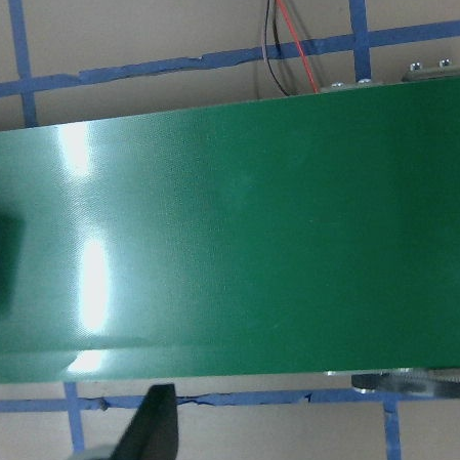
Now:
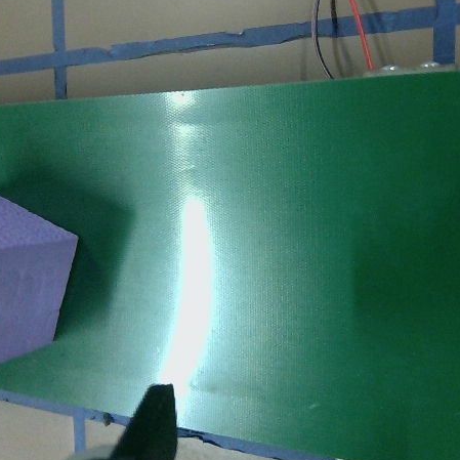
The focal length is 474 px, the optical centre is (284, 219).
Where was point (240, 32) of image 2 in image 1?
[199, 57]
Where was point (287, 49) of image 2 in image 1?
[241, 70]
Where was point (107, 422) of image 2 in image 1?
[104, 408]
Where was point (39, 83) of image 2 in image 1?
[6, 108]
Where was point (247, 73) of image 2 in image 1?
[208, 90]
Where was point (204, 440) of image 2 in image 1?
[198, 402]
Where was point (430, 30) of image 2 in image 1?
[351, 52]
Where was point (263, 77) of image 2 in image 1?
[223, 93]
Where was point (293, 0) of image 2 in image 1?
[242, 31]
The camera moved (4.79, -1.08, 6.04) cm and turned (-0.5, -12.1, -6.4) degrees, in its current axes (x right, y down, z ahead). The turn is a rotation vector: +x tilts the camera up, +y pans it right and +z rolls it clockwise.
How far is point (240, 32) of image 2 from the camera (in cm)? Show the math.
Same point in image 1: (199, 57)
Lens distortion: small
Corrected for the turn = (199, 57) rotated by (0.5, 12.1, 6.4) degrees = (318, 51)
Parallax in x = 318 − 240 = 78 px
Pixels from centre = 318 − 284 = 34 px
Depth = (focal length × move right − pixels from centre × move ahead) ÷ parallax = (474 × 4.79 − 34 × 6.04) ÷ 78 = (2270.46 − 205.36) ÷ 78 = 2065.1 ÷ 78 = 26.5 cm
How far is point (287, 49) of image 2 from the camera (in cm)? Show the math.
Same point in image 1: (241, 70)
Lens distortion: small
Corrected for the turn = (241, 70) rotated by (0.5, 12.1, 6.4) degrees = (359, 66)
Parallax in x = 359 − 287 = 72 px
Pixels from centre = 359 − 284 = 75 px
Depth = (focal length × move right − pixels from centre × move ahead) ÷ parallax = (474 × 4.79 − 75 × 6.04) ÷ 72 = (2270.46 − 453) ÷ 72 = 1817.46 ÷ 72 = 25.2 cm
